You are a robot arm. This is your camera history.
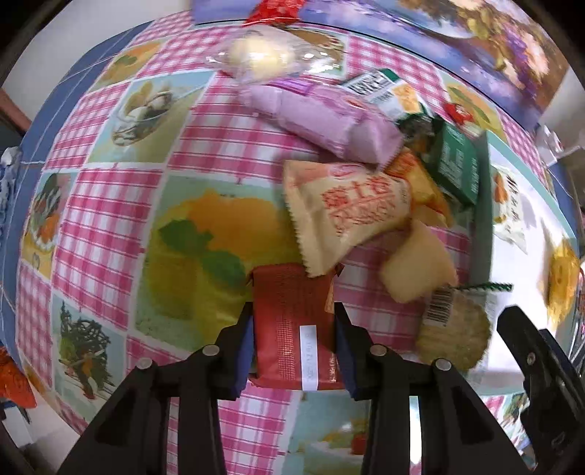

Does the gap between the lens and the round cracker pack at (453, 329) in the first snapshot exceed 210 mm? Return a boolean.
False
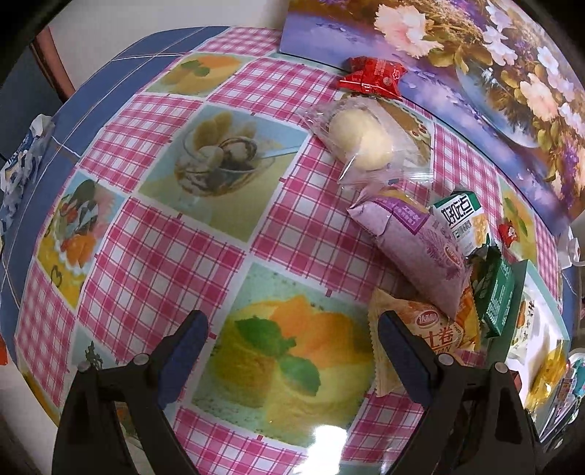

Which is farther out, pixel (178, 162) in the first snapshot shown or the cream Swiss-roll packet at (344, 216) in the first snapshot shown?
Pixel (178, 162) in the first snapshot shown.
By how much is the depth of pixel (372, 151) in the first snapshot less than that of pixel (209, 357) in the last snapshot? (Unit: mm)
31 mm.
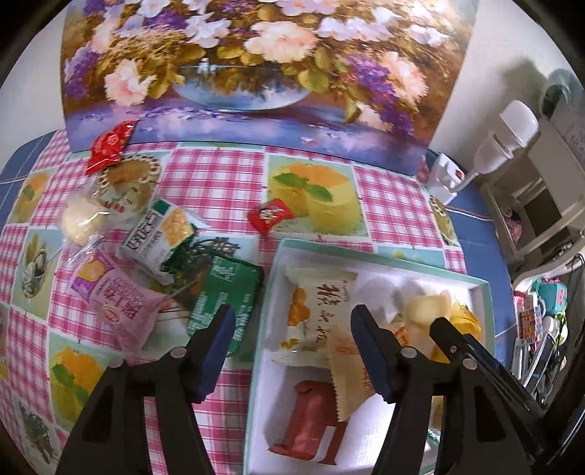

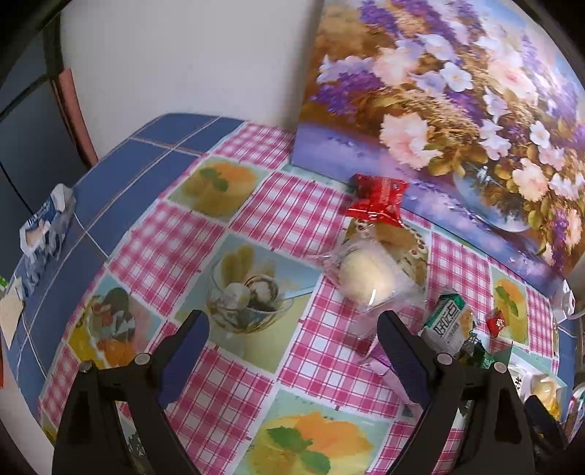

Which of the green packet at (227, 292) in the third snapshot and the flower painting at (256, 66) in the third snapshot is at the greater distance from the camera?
The flower painting.
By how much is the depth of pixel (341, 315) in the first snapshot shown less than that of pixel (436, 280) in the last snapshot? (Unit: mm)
130 mm.
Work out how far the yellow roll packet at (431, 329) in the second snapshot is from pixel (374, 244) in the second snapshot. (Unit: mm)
77 mm.
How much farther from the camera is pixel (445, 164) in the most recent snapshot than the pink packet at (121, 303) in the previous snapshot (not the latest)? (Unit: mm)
99 mm.
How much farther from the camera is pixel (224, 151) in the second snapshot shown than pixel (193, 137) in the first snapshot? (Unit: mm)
26 mm.
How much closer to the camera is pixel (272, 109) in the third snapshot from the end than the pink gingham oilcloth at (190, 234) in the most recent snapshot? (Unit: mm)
64 mm.
